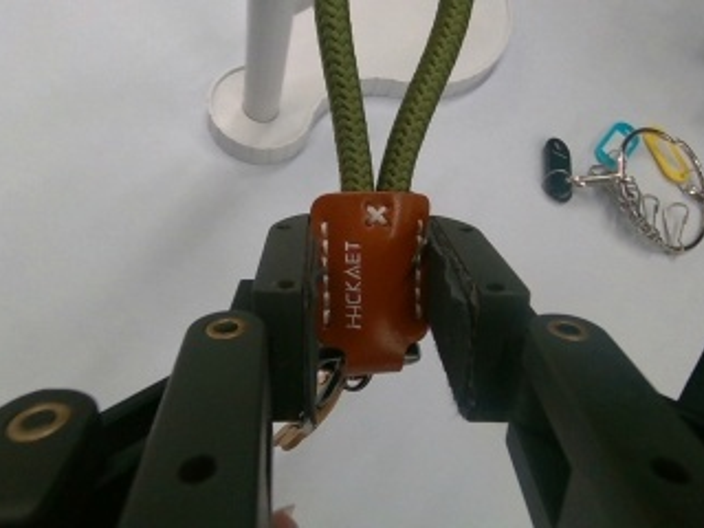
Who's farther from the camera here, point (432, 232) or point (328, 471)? point (328, 471)
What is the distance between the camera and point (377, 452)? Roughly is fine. about 23cm
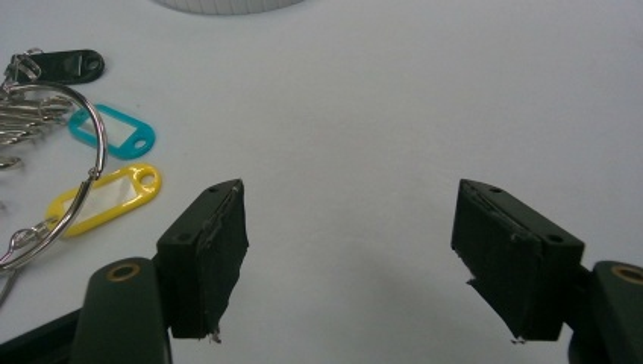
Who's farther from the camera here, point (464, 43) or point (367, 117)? point (464, 43)
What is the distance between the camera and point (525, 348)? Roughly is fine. about 12cm
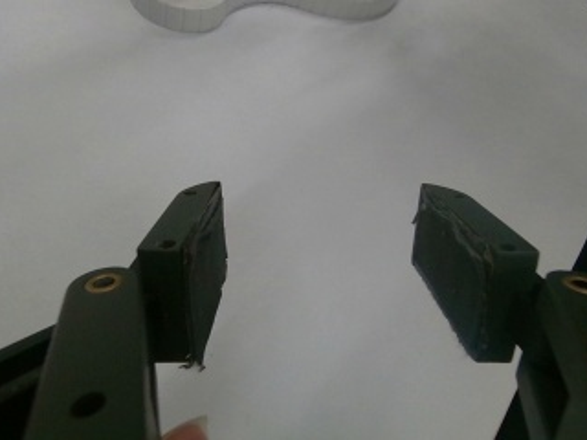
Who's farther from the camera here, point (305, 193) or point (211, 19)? point (211, 19)
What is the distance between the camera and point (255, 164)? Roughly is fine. about 21cm
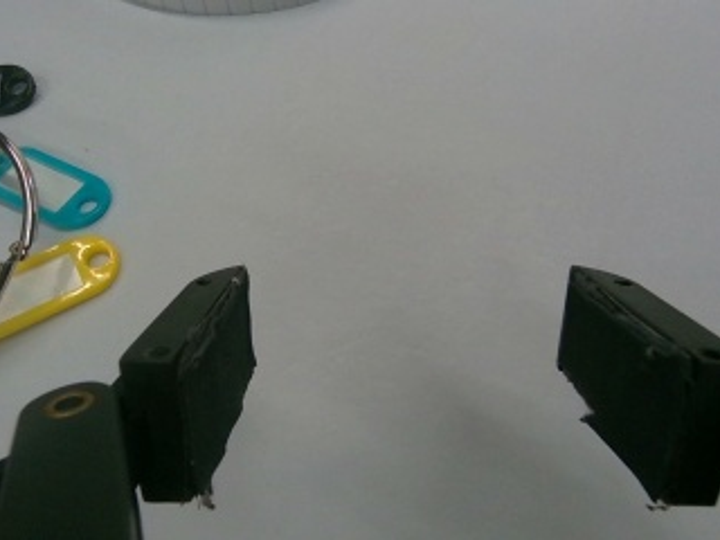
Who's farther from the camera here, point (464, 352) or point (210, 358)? point (464, 352)
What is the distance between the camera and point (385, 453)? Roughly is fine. about 13cm
